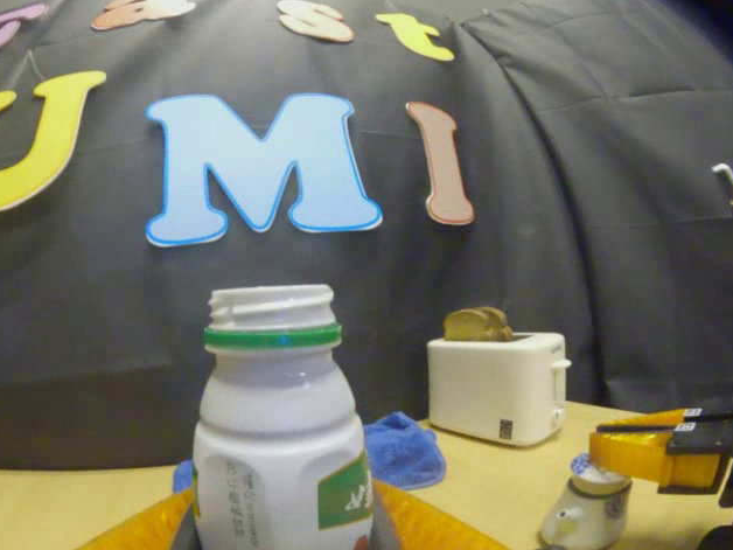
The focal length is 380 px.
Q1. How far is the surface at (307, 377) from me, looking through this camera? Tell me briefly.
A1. 3.5 in.

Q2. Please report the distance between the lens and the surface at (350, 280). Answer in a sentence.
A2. Its depth is about 25.0 in.

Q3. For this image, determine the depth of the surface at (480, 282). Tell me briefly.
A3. 31.9 in, roughly.

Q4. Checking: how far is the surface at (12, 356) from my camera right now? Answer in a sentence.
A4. Its depth is about 13.8 in.

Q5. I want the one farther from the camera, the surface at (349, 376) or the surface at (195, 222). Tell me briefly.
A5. Probably the surface at (349, 376).

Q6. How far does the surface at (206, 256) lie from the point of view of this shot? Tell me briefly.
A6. About 20.4 in.

